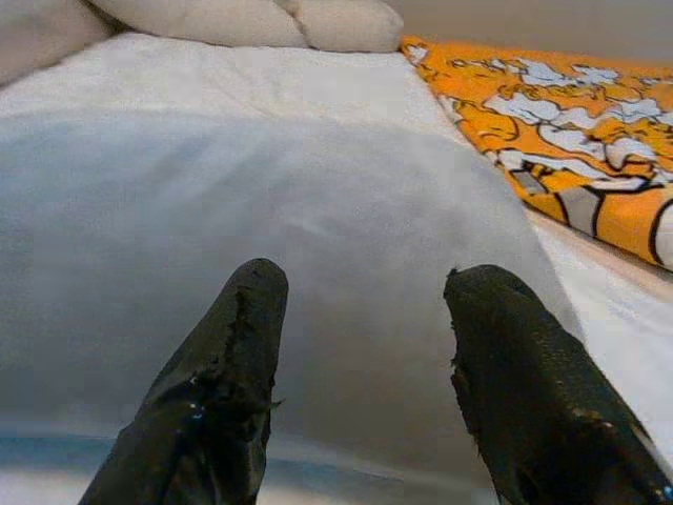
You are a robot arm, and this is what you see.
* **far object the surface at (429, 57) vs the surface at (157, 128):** The surface at (429, 57).
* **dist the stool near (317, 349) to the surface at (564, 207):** No stool visible.
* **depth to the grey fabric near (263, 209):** 17 centimetres.
